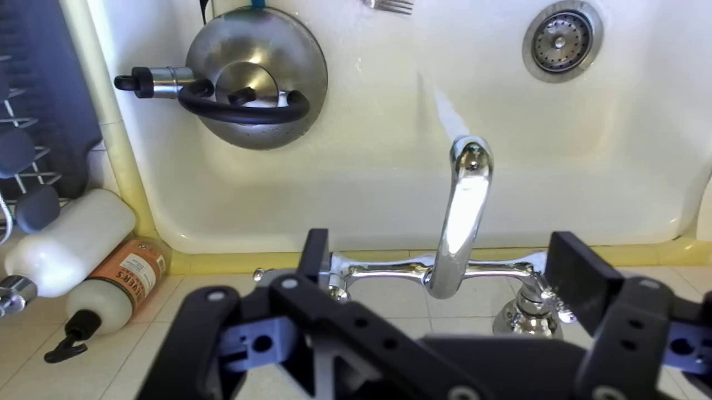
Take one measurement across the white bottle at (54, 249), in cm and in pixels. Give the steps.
Real span ≈ 6.4 cm
Opposite edges: (41, 231), (80, 282)
Span in the image = sqrt((80 - 41)^2 + (282 - 231)^2) = 64 px
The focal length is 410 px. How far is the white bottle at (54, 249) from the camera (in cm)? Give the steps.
Distance from the camera = focal length * real span / span in the image = 410 * 6.4 / 64 = 41.0 cm
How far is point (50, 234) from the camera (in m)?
0.412
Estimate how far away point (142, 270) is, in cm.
49.4
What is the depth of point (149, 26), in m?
0.509
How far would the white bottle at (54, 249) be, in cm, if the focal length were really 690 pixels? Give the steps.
Distance from the camera = focal length * real span / span in the image = 690 * 6.4 / 64 = 69.0 cm
